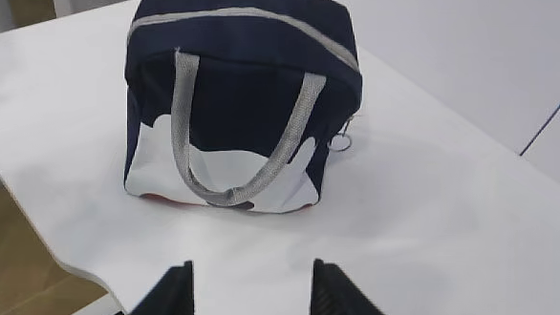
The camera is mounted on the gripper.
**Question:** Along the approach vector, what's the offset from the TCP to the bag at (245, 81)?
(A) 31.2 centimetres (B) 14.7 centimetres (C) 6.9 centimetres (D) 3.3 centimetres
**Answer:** A

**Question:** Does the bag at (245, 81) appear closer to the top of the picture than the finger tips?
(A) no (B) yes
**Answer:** B

